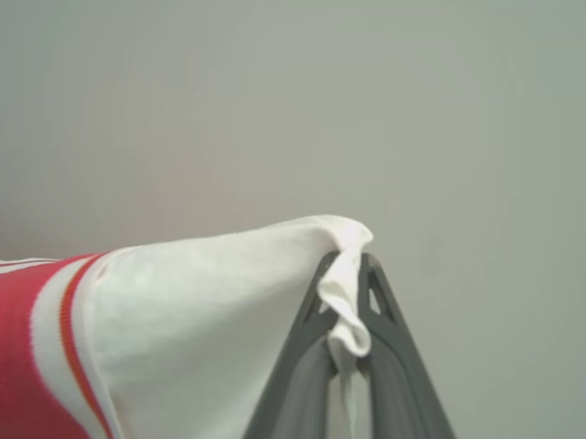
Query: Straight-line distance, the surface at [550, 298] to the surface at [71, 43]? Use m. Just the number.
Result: 0.37
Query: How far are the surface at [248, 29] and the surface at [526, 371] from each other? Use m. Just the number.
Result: 0.32
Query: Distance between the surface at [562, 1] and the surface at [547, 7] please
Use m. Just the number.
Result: 0.01
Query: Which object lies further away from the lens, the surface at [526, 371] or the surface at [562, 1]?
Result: surface at [526, 371]
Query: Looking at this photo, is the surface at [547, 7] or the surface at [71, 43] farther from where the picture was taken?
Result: surface at [71, 43]
